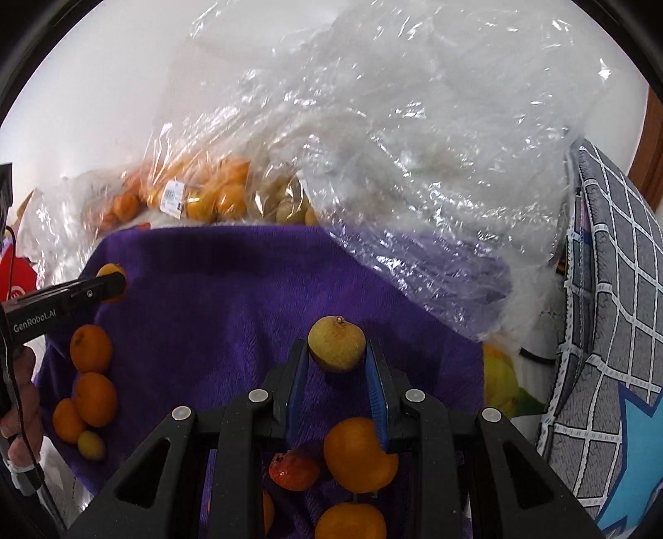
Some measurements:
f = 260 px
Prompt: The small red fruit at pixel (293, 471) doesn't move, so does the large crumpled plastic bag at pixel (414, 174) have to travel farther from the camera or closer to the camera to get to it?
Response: closer

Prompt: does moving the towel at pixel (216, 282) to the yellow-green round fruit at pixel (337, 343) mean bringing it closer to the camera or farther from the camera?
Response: closer

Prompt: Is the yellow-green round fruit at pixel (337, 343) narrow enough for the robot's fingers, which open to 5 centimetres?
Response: yes

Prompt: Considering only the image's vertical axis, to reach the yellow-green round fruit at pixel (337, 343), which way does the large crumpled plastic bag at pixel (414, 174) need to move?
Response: down

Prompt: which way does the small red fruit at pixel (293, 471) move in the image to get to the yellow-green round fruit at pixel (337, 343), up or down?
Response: up

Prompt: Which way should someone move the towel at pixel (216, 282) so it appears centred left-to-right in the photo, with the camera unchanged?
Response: right

